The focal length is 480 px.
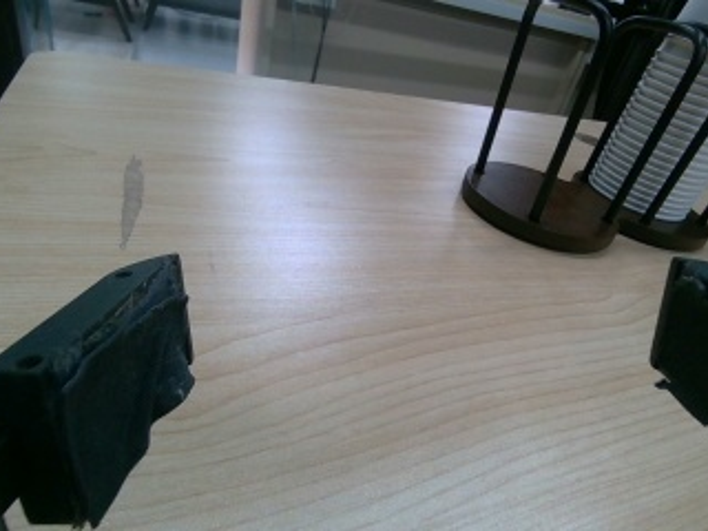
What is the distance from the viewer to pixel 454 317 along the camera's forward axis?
21.5cm

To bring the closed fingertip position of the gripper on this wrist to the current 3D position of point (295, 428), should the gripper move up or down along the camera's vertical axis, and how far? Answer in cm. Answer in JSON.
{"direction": "down", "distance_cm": 4.9}

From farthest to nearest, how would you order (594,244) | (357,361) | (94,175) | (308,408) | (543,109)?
(543,109) → (594,244) → (94,175) → (357,361) → (308,408)

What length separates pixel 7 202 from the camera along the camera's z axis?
218mm

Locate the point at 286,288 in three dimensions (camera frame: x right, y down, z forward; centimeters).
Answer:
(-2.9, 1.0, 20.7)

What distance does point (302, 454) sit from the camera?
0.144 meters

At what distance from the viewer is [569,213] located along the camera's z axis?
0.313 m

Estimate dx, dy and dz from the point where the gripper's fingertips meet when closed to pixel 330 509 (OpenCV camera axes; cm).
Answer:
(-2.0, 6.5, 2.1)

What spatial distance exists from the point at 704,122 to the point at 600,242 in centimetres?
9.8

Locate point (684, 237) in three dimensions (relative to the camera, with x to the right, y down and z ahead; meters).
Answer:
(0.231, -0.019, 0.325)

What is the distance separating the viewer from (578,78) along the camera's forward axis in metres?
1.758

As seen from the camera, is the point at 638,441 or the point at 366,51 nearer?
the point at 638,441

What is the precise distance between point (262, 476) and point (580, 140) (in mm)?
524

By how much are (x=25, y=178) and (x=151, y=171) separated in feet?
0.189

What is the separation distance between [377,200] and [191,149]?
119mm

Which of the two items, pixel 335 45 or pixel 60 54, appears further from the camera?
pixel 335 45

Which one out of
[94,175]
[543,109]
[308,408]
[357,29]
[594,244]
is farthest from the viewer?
[543,109]

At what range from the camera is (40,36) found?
152.0cm

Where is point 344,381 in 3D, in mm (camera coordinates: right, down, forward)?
(-3, 41, 171)

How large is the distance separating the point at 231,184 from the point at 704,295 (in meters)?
0.240

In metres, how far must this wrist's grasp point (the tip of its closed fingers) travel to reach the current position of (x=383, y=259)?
0.131

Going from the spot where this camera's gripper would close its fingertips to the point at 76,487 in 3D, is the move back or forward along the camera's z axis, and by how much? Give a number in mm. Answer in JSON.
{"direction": "back", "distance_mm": 49}

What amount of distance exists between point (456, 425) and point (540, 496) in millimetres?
33

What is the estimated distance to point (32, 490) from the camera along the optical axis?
0.202ft

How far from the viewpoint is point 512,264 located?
265 millimetres

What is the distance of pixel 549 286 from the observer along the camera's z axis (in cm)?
25.4

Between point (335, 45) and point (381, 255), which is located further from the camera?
point (335, 45)
